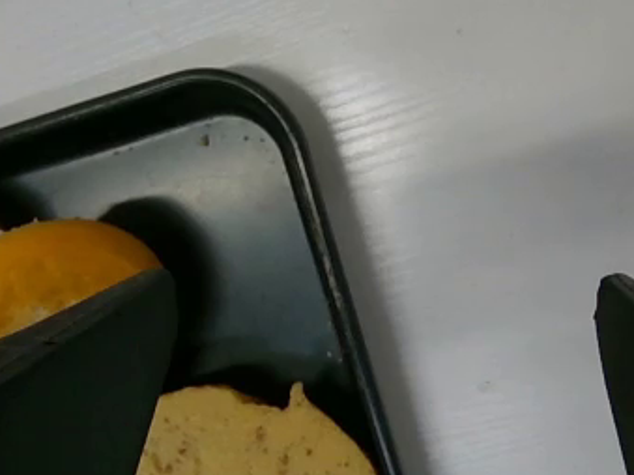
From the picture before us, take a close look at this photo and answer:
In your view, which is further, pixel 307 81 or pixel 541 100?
pixel 307 81

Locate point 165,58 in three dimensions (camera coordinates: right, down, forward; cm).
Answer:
(-5.7, -6.9, 28.7)

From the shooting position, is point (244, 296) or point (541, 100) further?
point (244, 296)

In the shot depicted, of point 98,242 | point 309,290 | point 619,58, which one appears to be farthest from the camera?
point 309,290

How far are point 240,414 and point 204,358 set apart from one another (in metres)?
0.04

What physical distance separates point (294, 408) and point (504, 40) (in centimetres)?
15.3

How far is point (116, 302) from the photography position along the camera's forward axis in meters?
0.13

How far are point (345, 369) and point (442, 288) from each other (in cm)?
5.0

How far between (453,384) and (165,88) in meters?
0.15

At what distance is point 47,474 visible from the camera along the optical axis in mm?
108

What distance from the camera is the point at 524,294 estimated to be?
0.27m

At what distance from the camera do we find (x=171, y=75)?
0.872ft

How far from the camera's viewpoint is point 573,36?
0.25m

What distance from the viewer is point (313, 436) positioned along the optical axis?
273mm

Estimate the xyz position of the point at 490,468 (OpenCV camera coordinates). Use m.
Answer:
(0.068, 0.089, 0.283)

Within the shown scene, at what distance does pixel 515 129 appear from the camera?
257mm

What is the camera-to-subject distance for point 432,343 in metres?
0.28

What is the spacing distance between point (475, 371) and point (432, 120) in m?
0.10

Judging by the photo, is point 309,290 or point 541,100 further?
point 309,290

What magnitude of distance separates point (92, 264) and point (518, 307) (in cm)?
15.2

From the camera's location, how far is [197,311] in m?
0.30

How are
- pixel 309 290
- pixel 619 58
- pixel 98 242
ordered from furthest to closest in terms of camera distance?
pixel 309 290 > pixel 98 242 > pixel 619 58

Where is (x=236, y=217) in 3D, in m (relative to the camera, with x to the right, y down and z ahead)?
(-0.030, -0.008, 0.290)
